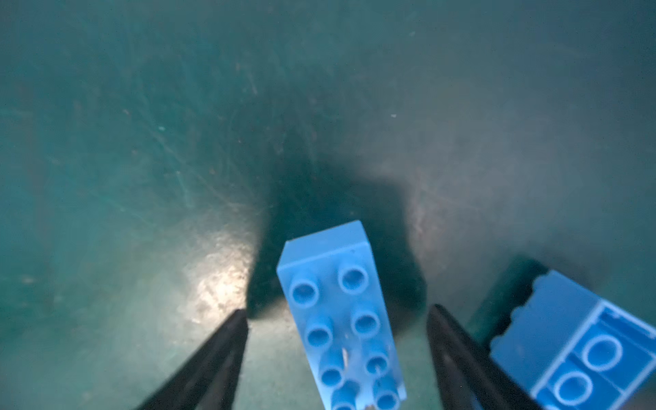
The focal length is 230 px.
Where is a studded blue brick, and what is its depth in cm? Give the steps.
Location: (326, 267)
Endpoints: (301, 337), (386, 312)
Size in the image = sqrt((386 - 301)^2 + (337 - 312)^2) = 89 px
True size ≈ 3.0 cm
Distance = focal length * true size / size in the image = 230 * 3.0 / 89 = 7.8 cm
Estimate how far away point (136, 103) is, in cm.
8.0
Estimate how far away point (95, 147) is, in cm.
8.3
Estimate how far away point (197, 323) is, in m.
0.10
